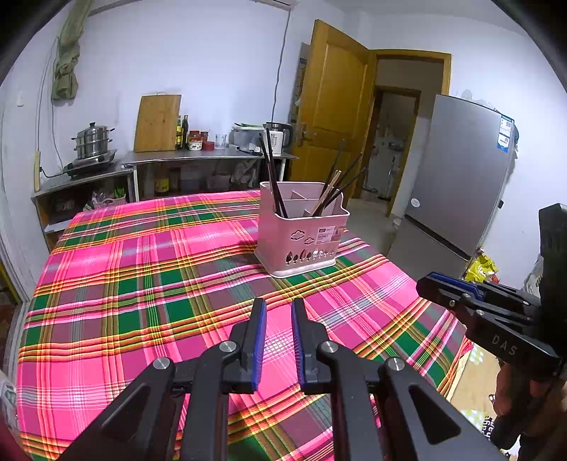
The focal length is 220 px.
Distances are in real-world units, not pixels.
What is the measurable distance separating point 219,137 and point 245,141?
204 mm

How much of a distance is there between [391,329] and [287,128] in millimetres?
1442

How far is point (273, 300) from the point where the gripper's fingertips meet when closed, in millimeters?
200

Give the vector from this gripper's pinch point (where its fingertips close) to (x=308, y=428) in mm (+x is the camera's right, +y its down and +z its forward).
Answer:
(29, 152, 38)

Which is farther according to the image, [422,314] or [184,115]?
[184,115]

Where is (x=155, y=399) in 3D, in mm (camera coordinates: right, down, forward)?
(-39, 47, 48)

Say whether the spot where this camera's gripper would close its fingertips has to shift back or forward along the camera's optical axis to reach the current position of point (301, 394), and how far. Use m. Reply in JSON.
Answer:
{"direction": "forward", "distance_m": 0.073}

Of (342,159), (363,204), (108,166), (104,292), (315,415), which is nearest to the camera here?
(315,415)

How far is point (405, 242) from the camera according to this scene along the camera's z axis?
115.0 centimetres

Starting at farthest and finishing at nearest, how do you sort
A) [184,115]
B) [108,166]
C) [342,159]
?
[342,159]
[184,115]
[108,166]

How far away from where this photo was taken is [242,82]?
1372 mm

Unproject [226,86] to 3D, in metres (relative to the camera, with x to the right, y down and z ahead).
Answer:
(-0.432, -1.277, 1.333)

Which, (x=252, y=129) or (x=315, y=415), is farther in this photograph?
(x=252, y=129)

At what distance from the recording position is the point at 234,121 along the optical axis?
1542mm

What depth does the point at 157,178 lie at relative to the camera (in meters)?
1.343

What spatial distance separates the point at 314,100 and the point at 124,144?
4.881 ft

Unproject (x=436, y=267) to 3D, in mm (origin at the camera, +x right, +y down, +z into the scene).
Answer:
(858, 109, 981)

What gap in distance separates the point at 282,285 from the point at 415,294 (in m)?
0.275

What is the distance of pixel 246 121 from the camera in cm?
159.0

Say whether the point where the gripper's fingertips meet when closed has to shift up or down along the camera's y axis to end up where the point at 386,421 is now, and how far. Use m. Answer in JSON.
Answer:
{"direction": "down", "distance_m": 0.021}

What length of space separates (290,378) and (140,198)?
1.560 metres

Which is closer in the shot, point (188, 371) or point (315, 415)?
point (188, 371)

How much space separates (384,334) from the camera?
0.292m

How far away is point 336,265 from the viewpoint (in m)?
0.430

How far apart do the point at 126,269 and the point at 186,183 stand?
53.68 inches

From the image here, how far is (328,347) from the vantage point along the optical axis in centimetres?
7.7

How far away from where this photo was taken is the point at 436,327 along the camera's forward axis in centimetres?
30.7
